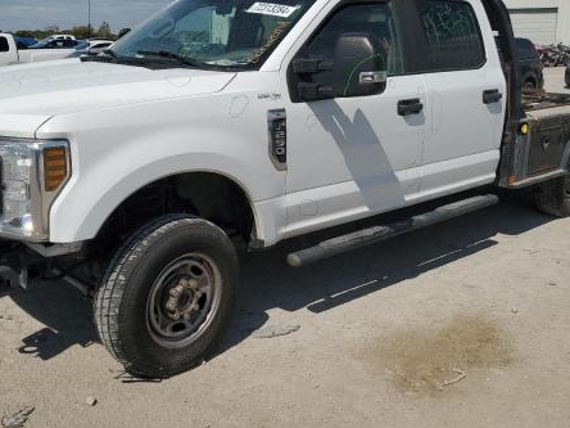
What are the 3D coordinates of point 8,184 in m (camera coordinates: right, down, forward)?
(-1.27, -0.13, 3.18)

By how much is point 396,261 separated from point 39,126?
3.32 m

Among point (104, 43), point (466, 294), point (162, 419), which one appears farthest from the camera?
point (104, 43)

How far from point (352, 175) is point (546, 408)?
5.68ft

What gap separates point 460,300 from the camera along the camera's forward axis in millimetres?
4918

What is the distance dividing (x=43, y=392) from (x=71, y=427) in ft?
1.21

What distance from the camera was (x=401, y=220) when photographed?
5091mm

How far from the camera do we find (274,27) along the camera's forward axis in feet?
13.7

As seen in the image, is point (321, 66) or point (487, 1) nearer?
point (321, 66)

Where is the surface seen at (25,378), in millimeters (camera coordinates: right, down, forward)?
(-1369, 864, 3709)

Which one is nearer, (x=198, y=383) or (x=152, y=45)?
(x=198, y=383)

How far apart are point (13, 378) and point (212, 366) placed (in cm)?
105

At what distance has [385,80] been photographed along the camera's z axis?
4262 mm

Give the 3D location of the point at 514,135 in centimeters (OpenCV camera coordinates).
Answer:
(185, -63, 575)

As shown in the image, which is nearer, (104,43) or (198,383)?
(198,383)

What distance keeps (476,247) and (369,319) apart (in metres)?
1.92

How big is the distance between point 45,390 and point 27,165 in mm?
1230

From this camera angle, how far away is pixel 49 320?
4.37 m

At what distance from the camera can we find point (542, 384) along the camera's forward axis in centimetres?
382

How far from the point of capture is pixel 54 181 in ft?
10.3

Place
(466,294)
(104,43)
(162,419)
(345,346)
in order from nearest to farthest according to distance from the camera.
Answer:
(162,419) < (345,346) < (466,294) < (104,43)

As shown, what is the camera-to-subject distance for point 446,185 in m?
5.29

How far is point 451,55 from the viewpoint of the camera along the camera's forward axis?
5164 mm
